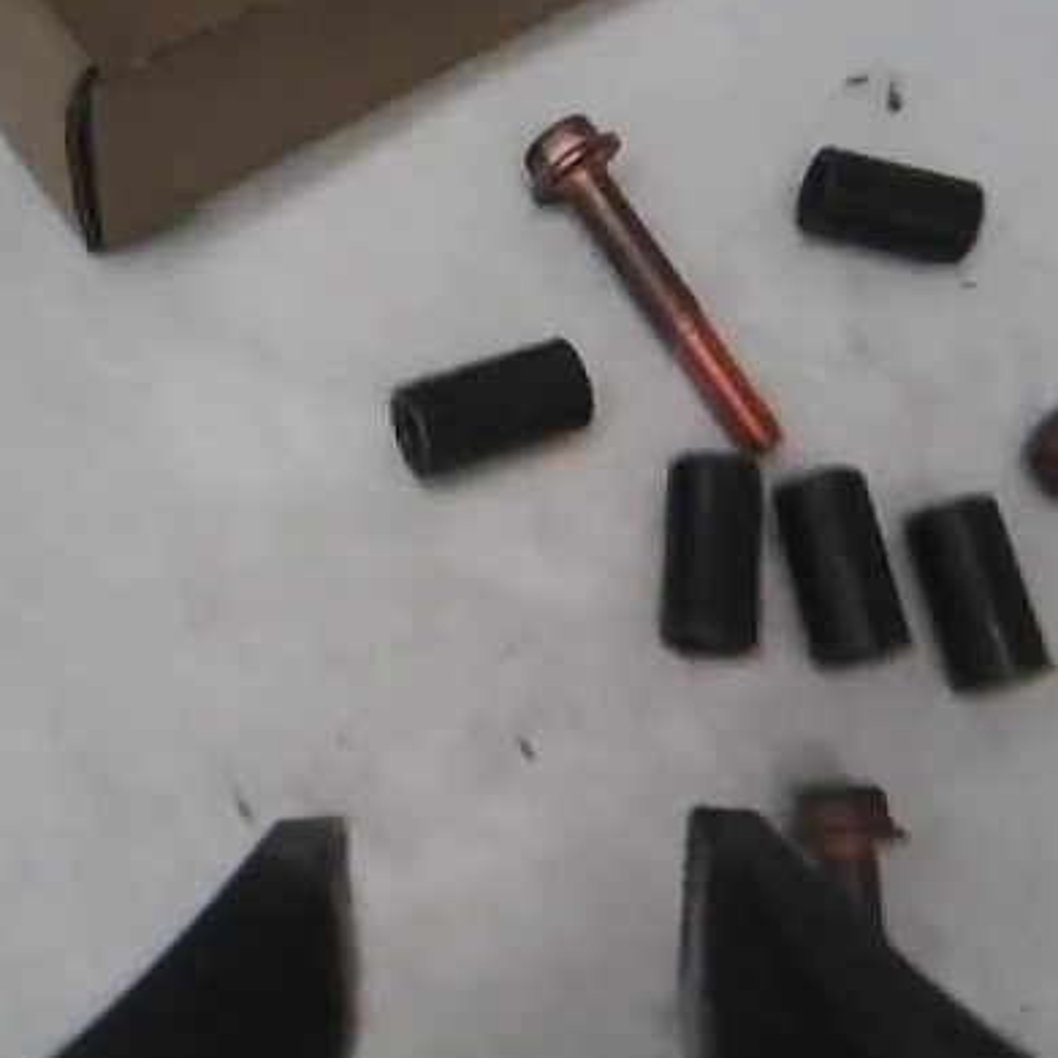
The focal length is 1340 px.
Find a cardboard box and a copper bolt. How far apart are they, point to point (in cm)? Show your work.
Cardboard box: at (147, 77), depth: about 20.4 cm
Copper bolt: at (568, 158), depth: about 25.8 cm
Gap in the image plane: about 6.7 cm
Depth gap = 25.8 - 20.4 = 5.4 cm
Straight-line distance = sqrt(gap in the image plane^2 + depth gap^2) = sqrt(6.7^2 + 5.4^2) = 8.6 cm
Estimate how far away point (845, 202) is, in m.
0.269
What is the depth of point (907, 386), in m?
0.272
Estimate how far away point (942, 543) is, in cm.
24.8
